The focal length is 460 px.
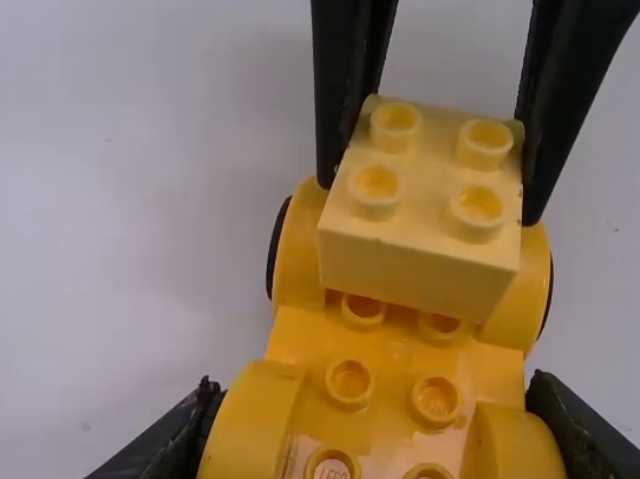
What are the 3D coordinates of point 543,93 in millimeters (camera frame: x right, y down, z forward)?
(37, -24, 74)

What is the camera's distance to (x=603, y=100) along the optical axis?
0.561 feet

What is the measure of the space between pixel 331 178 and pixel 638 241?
10.3 centimetres

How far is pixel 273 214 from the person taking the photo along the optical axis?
0.137 meters

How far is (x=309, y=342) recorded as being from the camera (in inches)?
3.75

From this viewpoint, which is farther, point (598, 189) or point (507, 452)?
point (598, 189)

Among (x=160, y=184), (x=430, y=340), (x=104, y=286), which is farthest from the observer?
(x=160, y=184)

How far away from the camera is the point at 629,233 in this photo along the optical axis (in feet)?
0.438

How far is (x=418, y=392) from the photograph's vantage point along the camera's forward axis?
0.086m

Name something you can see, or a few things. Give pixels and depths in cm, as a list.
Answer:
- light yellow block (425,201): 7.9 cm

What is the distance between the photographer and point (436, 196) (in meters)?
0.080

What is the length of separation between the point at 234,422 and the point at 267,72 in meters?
0.138

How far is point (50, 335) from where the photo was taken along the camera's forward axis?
11.4 cm

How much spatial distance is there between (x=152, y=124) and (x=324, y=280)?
10.1 cm

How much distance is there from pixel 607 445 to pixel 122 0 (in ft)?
0.762

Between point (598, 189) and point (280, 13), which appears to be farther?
point (280, 13)

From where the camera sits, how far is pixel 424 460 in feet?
0.268

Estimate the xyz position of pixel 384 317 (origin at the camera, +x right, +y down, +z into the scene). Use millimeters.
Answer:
(13, 16, 95)
